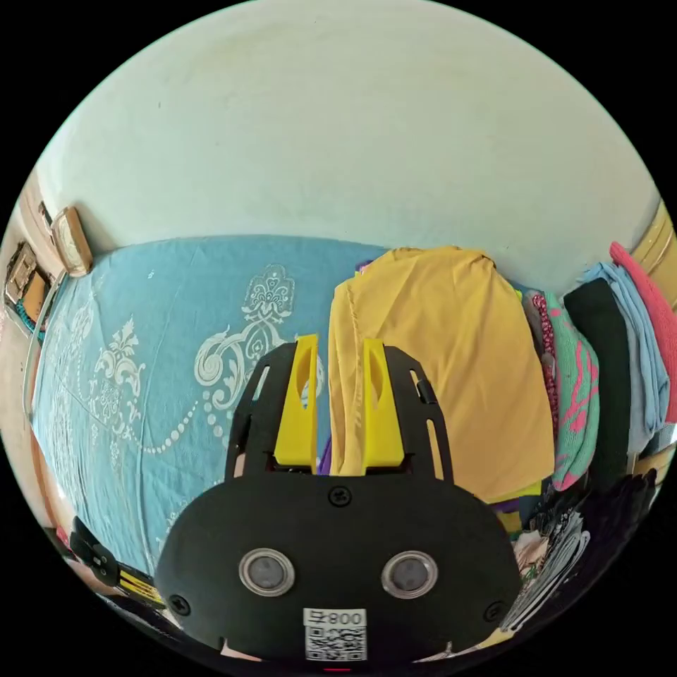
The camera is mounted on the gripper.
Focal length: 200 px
Input: please estimate depth for the point at (384, 207)
Output: 35.2 cm
Input: Camera-to-point at (228, 274) range?
Output: 35.8 cm
Input: What's the depth of the point at (257, 254) in this frame?
Output: 38.6 cm
